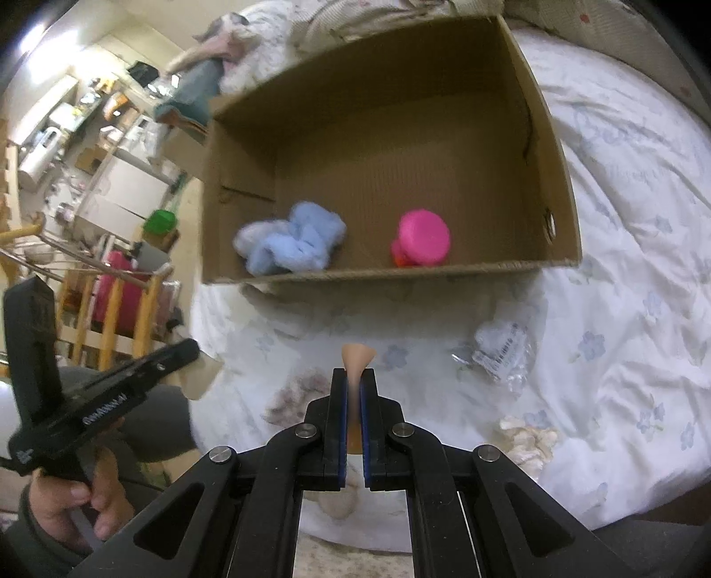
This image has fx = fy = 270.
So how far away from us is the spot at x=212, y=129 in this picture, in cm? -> 21.0 cm
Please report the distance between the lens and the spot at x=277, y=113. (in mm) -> 225 mm
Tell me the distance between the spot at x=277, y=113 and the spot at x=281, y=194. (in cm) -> 9.9 cm
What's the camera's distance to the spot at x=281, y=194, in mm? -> 297 mm
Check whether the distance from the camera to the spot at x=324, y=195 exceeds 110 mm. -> yes
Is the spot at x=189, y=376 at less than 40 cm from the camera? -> yes
